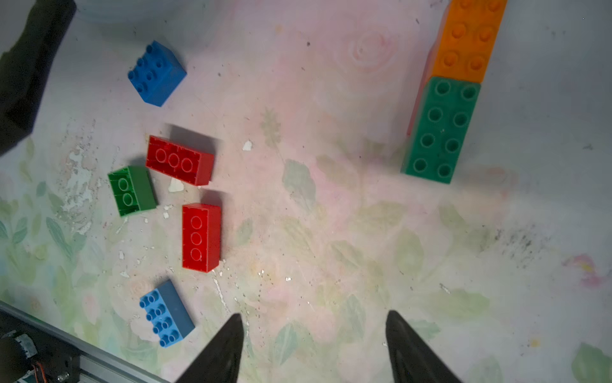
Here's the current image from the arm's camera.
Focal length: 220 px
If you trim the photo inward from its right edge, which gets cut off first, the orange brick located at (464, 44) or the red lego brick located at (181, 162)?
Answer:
the orange brick
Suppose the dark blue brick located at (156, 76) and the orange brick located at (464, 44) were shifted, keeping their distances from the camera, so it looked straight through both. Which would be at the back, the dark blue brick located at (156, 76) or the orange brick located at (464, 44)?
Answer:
the dark blue brick
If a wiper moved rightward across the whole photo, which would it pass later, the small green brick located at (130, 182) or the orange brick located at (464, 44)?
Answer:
the orange brick
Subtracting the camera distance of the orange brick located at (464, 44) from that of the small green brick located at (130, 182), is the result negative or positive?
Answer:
positive
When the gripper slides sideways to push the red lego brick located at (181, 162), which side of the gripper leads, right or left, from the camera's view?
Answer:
left
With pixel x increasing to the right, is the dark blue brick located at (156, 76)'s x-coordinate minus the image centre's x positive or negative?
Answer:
negative
